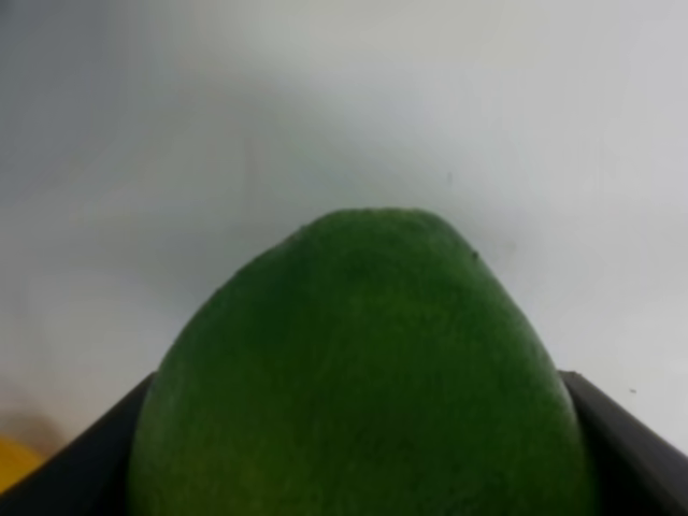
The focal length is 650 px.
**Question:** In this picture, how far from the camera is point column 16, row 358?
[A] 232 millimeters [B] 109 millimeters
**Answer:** [A]

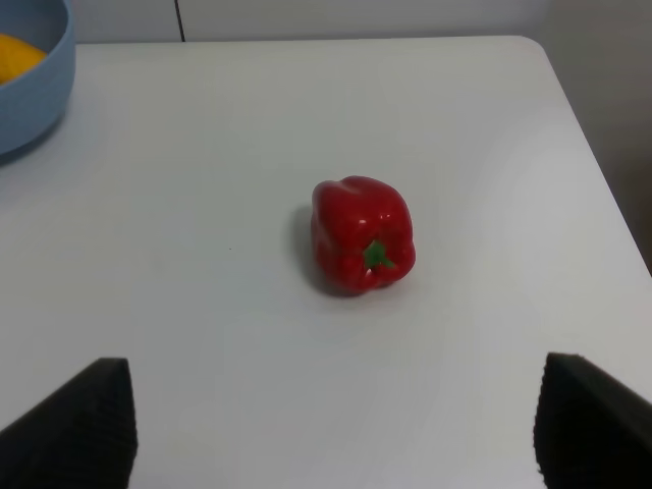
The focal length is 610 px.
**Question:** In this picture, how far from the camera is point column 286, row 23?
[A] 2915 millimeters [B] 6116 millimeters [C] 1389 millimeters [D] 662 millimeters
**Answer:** [D]

